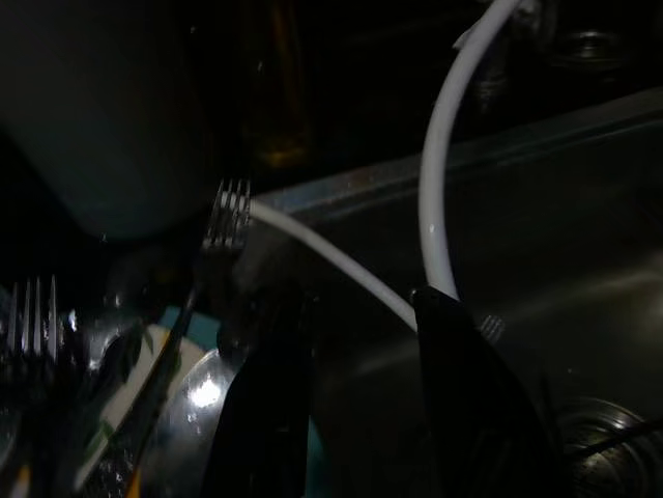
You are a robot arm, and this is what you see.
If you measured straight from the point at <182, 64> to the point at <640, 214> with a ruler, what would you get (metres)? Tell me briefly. roughly 0.451 metres
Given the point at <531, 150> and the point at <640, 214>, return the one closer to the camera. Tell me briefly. That would be the point at <531, 150>.
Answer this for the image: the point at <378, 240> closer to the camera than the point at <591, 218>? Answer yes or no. Yes.
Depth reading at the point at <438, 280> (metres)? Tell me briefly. About 0.185 metres from the camera.
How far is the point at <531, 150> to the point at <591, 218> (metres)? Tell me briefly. Around 0.123 metres.
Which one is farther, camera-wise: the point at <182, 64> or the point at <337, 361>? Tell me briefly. The point at <337, 361> is more distant.
